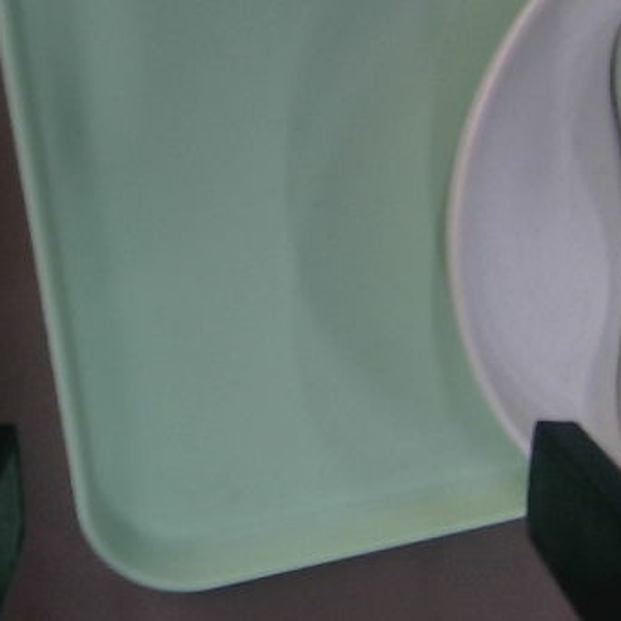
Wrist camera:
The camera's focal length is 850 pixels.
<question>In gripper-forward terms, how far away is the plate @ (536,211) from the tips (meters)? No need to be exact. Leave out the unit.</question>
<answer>0.10</answer>
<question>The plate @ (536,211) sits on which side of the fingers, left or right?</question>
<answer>right</answer>
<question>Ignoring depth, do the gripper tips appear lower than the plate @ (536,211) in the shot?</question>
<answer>yes</answer>
